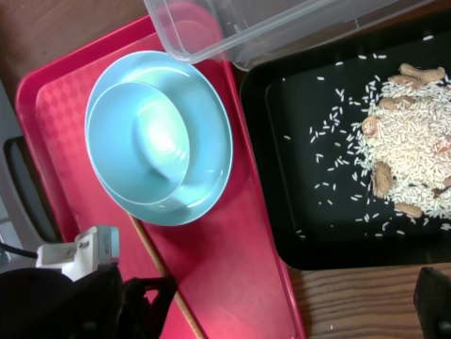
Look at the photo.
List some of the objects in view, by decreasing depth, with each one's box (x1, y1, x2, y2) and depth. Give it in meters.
red tray: [16, 16, 305, 339]; 0.349 m
light blue bowl: [86, 82, 190, 205]; 0.345 m
light blue bowl: [86, 51, 233, 226]; 0.291 m
peanut: [395, 202, 423, 218]; 0.274 m
peanut: [372, 161, 393, 198]; 0.272 m
peanut: [362, 117, 379, 138]; 0.269 m
peanut: [379, 96, 415, 110]; 0.260 m
peanut: [388, 75, 423, 89]; 0.251 m
peanut: [399, 63, 445, 85]; 0.247 m
clear plastic container: [145, 0, 434, 69]; 0.187 m

